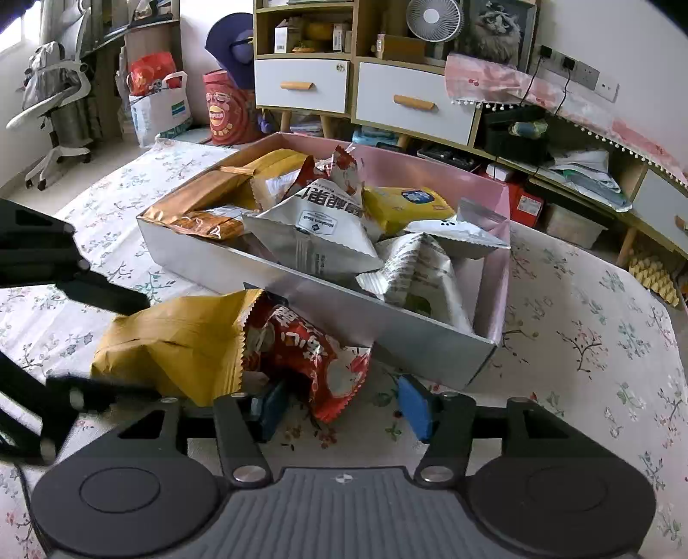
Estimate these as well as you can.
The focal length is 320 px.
what's the real distance the spot at pixel (456, 449) to the spot at pixel (130, 359)
I need it in cm. ~14.3cm
Which sits closer to the camera, the spot at pixel (456, 449) or the spot at pixel (128, 71), in this frame? the spot at pixel (456, 449)
The spot at pixel (235, 124) is how far from the camera in cm? ~112.9cm
